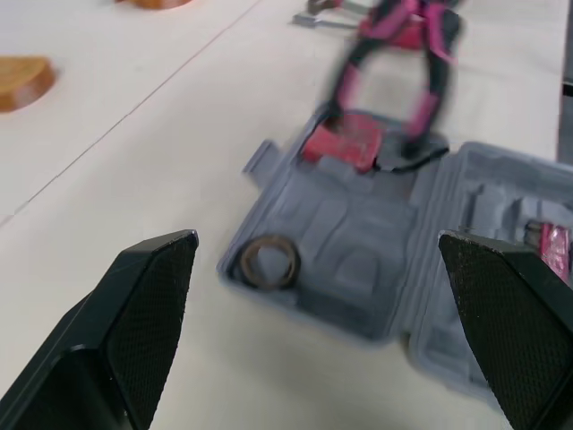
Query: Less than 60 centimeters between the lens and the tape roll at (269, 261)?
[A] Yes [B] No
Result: A
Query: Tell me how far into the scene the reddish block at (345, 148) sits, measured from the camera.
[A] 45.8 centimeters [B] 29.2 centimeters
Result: B
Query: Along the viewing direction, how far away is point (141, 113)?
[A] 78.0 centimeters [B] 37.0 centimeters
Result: B
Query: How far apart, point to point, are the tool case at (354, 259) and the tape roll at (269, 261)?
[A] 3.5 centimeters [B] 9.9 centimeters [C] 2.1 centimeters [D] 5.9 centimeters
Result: D
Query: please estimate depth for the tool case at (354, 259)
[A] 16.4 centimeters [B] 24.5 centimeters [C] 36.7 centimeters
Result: B
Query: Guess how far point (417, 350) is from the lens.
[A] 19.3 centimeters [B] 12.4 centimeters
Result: A
